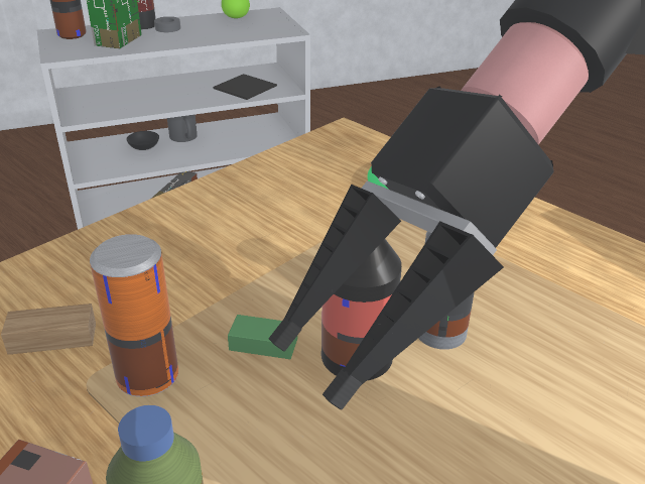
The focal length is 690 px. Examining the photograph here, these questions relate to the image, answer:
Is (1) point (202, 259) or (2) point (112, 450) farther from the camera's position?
(1) point (202, 259)

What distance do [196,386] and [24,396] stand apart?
0.470 ft

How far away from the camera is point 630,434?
55.6cm

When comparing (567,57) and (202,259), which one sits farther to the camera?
(202,259)

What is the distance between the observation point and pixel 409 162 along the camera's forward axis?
0.34 meters

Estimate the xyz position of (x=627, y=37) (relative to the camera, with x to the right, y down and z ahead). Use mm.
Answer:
(150, -101, 342)

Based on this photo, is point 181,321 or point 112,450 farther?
point 181,321

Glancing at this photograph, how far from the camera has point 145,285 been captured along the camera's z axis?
51.9 centimetres

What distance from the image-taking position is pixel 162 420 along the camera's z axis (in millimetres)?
400

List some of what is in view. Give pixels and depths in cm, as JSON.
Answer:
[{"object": "can", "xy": [135, 314], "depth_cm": 52.7}, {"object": "block", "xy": [48, 329], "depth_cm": 61.7}]

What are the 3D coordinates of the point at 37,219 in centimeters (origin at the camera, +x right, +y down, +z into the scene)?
(-92.6, -7.4, 225.4)

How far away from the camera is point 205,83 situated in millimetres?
1706

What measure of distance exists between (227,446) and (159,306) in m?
0.12

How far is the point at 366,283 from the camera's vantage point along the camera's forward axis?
54.1 centimetres

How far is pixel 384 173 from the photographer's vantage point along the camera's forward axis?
13.82 inches

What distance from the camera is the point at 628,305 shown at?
0.69 m

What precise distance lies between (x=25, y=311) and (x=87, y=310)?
56 millimetres

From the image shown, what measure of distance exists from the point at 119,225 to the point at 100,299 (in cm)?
28.7
